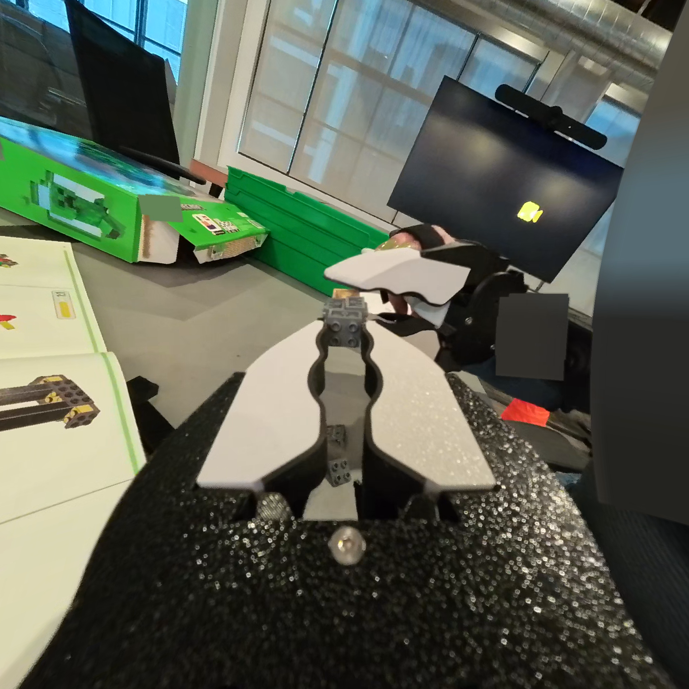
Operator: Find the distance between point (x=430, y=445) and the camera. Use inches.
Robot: 2.8 inches.
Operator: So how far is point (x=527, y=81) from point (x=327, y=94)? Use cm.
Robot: 223.0 centimeters.
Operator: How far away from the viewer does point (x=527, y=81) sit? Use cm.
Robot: 315.0 centimeters.
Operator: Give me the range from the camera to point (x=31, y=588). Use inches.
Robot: 4.2 inches.
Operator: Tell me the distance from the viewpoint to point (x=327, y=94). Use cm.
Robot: 345.8 centimeters.
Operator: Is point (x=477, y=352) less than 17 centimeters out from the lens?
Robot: No.
